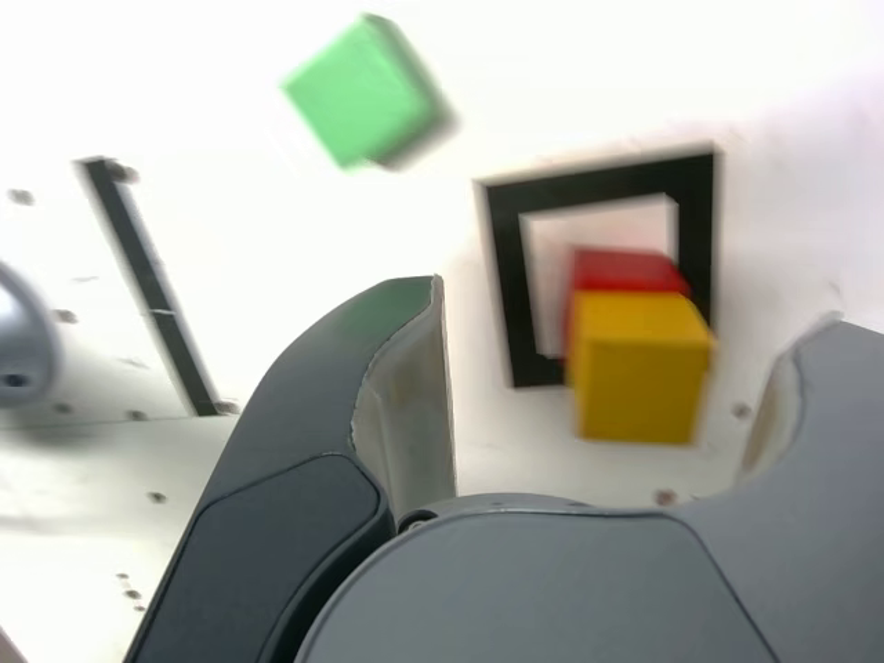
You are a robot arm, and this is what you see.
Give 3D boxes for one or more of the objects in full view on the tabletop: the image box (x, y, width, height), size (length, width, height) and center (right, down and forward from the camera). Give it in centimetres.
- green cube: [282, 15, 161, 151]; [4.2, 4.1, 4.1]; [-2.5, -9.0, 20.6] cm
- red cube: [564, 249, 127, 105]; [5.1, 2.4, 3.4]; [7.1, -2.4, 22.7] cm

